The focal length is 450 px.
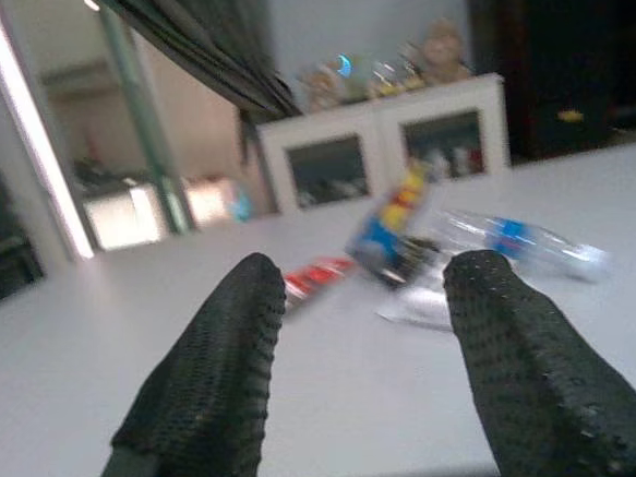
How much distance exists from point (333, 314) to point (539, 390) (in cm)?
39.2

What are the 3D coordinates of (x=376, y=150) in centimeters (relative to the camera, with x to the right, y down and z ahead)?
(17.0, -25.0, 125.5)

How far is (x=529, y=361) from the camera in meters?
0.06

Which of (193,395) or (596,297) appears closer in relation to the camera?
(193,395)

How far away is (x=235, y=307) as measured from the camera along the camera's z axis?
0.08 m

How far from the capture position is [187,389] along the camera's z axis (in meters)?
0.06

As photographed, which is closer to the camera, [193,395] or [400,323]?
[193,395]

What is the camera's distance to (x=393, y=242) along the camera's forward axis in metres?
0.44

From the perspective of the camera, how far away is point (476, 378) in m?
0.08

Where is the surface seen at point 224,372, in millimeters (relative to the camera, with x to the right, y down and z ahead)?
(-13, 19, 63)

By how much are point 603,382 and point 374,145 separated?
123.2 cm

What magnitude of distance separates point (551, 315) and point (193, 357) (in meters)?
0.06

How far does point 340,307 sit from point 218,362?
40.1 centimetres

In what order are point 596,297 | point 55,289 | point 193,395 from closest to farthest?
point 193,395 < point 596,297 < point 55,289

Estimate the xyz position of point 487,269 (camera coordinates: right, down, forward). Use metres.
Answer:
(0.034, 0.006, 0.088)

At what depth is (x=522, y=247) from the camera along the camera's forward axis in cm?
39.3

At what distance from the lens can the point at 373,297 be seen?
0.46m

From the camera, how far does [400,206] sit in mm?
451

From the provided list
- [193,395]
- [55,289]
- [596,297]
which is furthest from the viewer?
[55,289]

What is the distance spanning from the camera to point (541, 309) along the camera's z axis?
0.07 metres

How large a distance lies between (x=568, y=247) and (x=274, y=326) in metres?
0.40

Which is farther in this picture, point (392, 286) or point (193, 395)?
point (392, 286)

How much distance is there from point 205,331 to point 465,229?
1.452 ft
